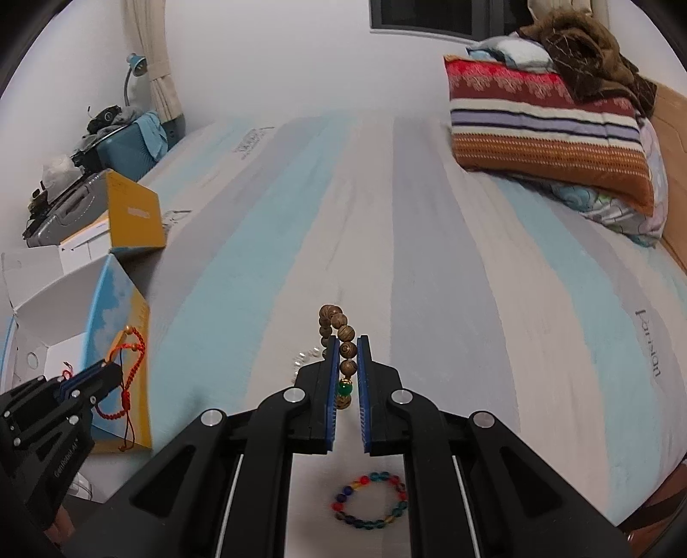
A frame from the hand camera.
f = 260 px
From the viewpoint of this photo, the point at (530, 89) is 474 mm away.
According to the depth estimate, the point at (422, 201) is 533 mm from the camera.
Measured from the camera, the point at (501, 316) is 312 mm away.
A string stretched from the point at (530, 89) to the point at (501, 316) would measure 692 mm.
